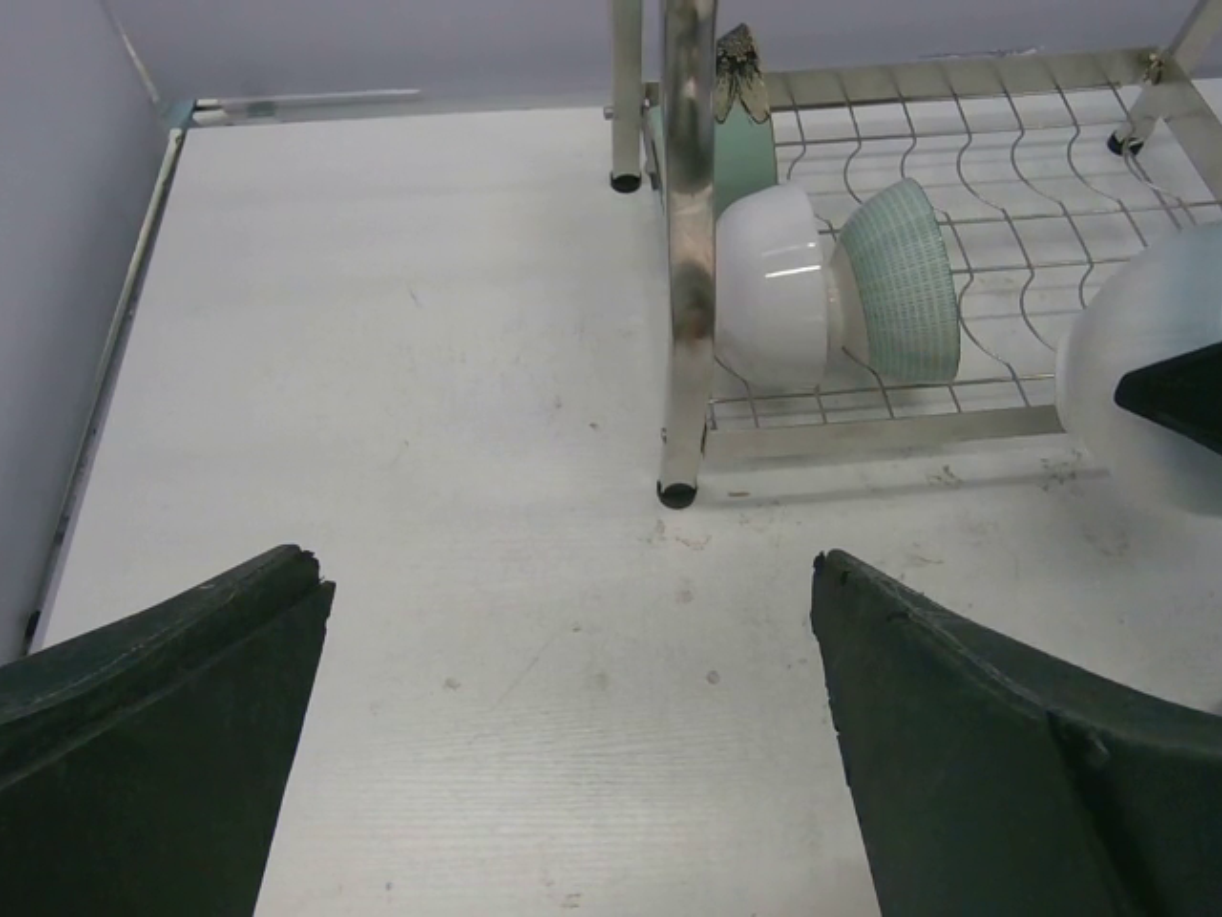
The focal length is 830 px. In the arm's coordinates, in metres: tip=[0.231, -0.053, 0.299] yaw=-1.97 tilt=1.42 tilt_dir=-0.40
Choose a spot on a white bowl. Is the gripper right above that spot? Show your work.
White bowl: pixel (778, 316)
Spot straight below the gripper: (589, 809)
Offset right in the image: about 0.092 m
Offset up in the image: about 0.208 m
Image right, in the arm's axes = (cos(yaw), sin(yaw)) = (cos(-1.97), sin(-1.97)) = (-0.389, -0.921)
Image up, in the arm's axes = (-sin(yaw), cos(yaw)) = (0.921, -0.389)
Move = offset right * image right + offset up * image up = 0.092 * (-0.389, -0.921) + 0.208 * (0.921, -0.389) = (0.156, -0.166) m
New position = tip + move = (0.231, -0.053) + (0.156, -0.166) = (0.387, -0.219) m
Distance to move = sqrt(0.156^2 + (-0.166)^2) = 0.228 m
Lined up (within 0.02 m)? 0.228 >= 0.02, so no
